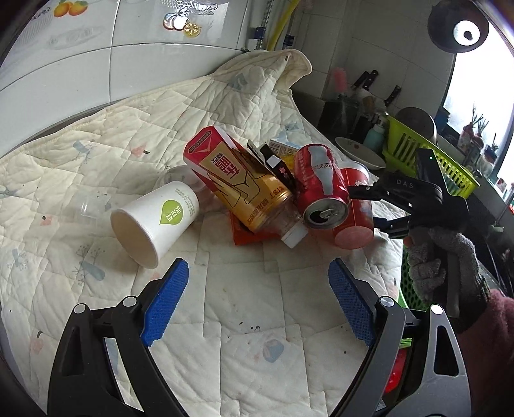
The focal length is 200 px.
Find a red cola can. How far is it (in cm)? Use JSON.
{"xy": [322, 193], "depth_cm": 20.7}
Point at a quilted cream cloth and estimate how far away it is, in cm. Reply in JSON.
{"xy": [259, 337], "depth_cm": 15.3}
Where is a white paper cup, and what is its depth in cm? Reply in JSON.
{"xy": [150, 223], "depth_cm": 14.8}
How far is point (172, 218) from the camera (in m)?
0.172
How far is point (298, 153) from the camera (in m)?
0.273
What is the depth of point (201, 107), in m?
0.373
